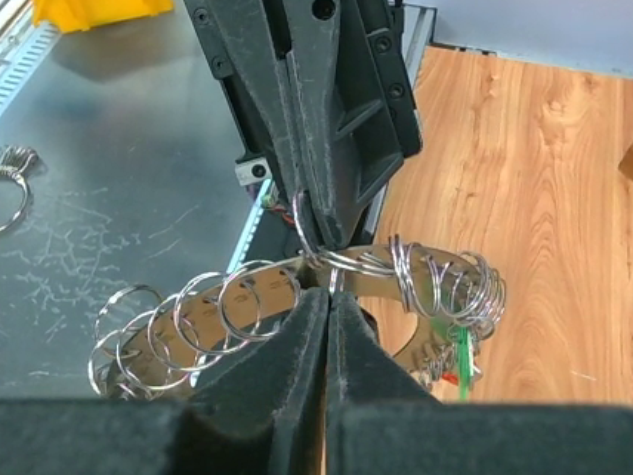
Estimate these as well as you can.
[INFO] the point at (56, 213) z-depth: 62.2 centimetres
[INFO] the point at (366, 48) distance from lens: 20.6 centimetres
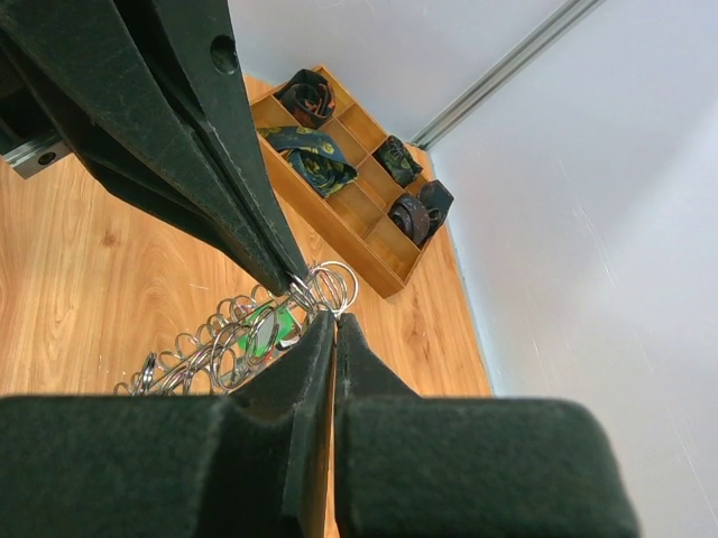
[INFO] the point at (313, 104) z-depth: 69.3 centimetres
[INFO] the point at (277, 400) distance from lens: 7.6 centimetres
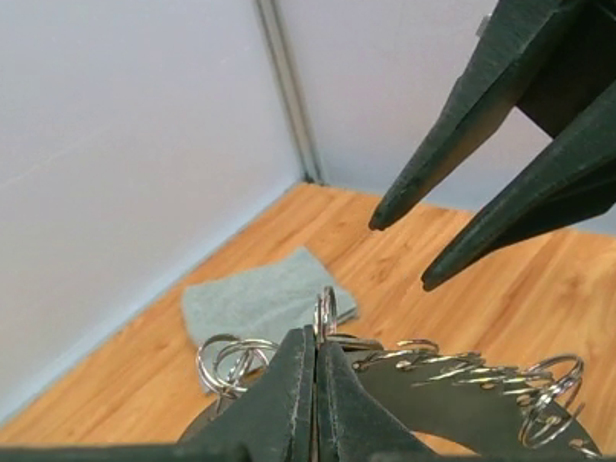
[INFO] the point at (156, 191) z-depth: 86.2 centimetres
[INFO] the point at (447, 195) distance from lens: 93.1 centimetres
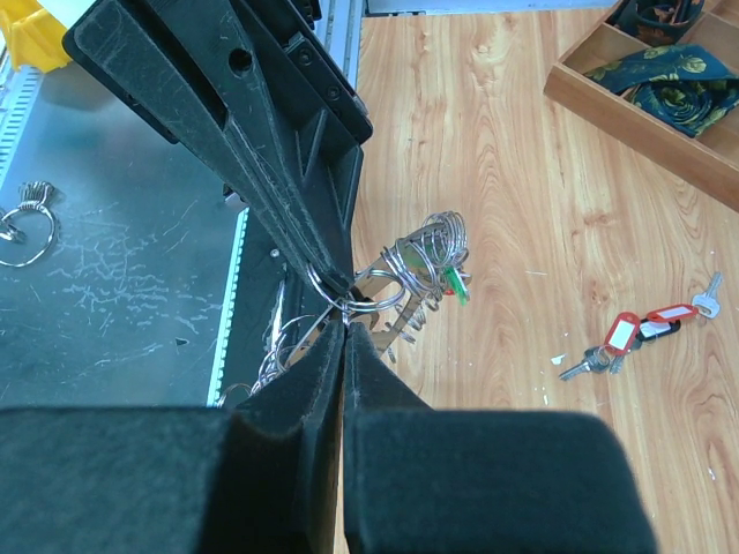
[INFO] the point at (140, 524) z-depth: 2.8 centimetres
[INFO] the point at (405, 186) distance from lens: 53.7 centimetres
